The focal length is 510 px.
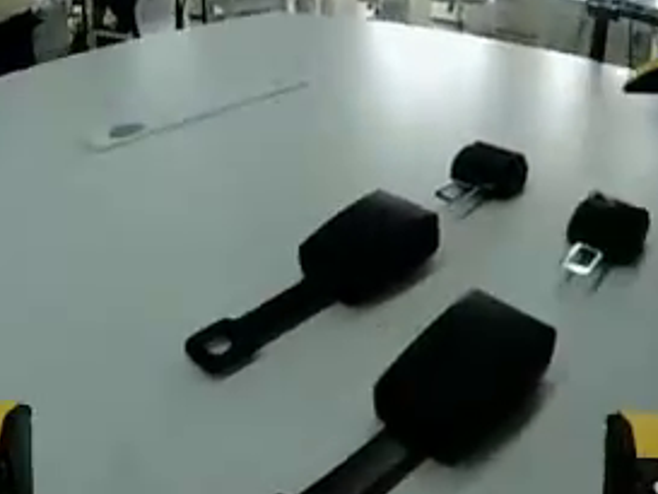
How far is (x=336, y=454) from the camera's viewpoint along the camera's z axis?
0.647ft

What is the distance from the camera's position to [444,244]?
0.317 m

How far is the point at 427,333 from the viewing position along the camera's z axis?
214mm

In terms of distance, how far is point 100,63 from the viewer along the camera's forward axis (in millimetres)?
744

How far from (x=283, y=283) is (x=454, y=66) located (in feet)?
1.593

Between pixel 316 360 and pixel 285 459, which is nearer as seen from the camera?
pixel 285 459

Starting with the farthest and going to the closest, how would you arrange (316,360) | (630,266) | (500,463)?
(630,266)
(316,360)
(500,463)

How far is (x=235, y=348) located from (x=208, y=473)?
2.70 inches

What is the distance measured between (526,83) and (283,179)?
382 mm

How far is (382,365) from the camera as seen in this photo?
0.782 feet

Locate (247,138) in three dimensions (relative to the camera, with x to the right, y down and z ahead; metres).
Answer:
(-0.076, -0.099, 0.461)

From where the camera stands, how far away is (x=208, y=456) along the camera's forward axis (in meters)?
0.196

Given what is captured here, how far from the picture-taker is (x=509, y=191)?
0.362 m

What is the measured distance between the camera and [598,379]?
0.718ft

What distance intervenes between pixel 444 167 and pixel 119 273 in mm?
259

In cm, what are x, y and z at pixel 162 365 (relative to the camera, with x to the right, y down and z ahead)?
(-8.0, 5.9, 23.7)

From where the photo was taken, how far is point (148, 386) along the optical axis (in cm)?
22.5

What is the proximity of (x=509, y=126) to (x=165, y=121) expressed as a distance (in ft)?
1.161

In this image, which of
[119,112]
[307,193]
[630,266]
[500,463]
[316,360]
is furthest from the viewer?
[119,112]

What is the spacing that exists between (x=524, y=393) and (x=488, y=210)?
6.56 inches

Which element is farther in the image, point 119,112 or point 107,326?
point 119,112

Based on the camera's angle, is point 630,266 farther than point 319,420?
Yes

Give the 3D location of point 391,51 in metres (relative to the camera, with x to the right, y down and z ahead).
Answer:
(0.095, -0.287, 0.717)
